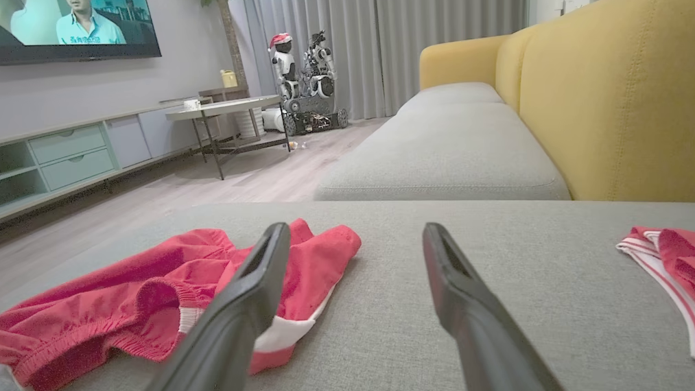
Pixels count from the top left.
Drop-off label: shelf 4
Query: What distance separates pixel (5,175) from the camera? I need it in centimeters. No need to be exact.
Result: 171 cm, roughly.
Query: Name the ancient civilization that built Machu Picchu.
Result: Machu Picchu was built by the Inca.
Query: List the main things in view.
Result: Sofa, red clothing, gripper fingers, screen, cabinet, table, robots, curtains
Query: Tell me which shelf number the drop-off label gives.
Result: The label gives shelf 4.
Query: camera to pixel (517,377) distance pls
I need it in centimeters. No need to be exact.
Result: Somewhere near 6 cm.
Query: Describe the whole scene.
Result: The view looks across a grey sofa with a yellow back, with red and white clothing lying on the seat near two gripper fingers. A low cabinet and a wall-mounted screen are on the left, with a small table nearby. At the far end, robots stand in front of grey curtains, one wearing a red and white hat.
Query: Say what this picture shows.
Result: A gripper's two dark fingers reach over a grey sofa seat with red and white clothing on it, in a living room.
